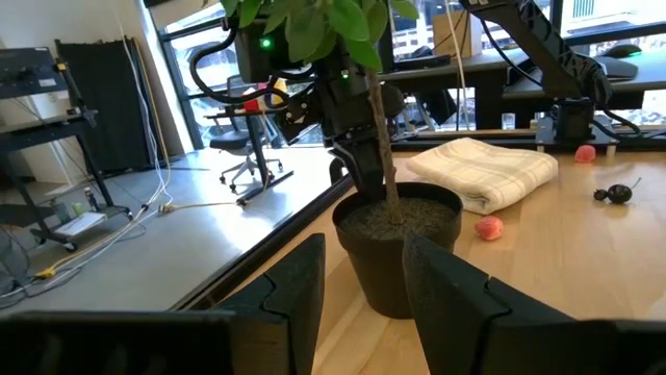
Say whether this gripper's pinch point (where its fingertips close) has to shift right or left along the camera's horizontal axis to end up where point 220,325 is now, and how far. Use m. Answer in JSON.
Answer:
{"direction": "left", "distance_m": 0.022}

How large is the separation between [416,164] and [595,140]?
0.337 metres

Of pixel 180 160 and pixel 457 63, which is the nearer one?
pixel 457 63

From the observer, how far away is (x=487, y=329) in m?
0.059

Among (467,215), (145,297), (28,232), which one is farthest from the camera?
(28,232)

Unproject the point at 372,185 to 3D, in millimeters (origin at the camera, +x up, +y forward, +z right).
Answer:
(5, 355, 38)

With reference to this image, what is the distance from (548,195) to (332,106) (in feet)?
1.205

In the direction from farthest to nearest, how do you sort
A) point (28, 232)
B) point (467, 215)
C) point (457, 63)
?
point (28, 232), point (457, 63), point (467, 215)

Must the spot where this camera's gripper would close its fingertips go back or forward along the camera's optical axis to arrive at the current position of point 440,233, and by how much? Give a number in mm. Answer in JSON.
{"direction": "forward", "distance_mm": 173}

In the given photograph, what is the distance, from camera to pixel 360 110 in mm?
325

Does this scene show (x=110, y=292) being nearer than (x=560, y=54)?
No

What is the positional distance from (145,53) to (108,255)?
2.744m

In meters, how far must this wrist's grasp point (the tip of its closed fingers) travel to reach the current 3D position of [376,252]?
0.183

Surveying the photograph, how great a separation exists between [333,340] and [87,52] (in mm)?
4696

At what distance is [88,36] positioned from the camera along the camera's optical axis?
3.737 metres

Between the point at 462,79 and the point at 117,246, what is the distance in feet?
8.577

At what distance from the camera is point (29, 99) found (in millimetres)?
2511

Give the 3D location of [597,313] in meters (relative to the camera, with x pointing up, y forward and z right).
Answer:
(-0.104, 0.284, 0.223)

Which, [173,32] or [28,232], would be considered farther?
[173,32]

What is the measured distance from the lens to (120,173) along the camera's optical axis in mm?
4326

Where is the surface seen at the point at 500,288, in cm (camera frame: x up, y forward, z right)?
(-2.0, 7.0, 3.4)

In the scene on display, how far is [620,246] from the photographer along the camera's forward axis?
36.1 cm

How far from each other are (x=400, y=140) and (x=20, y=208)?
3.356 metres

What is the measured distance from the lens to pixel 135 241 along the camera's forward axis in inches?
100.02

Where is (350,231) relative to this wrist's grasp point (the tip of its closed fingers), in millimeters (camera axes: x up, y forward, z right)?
(-20, 211, 3)

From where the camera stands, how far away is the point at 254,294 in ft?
0.215

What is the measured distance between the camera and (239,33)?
33.0 cm
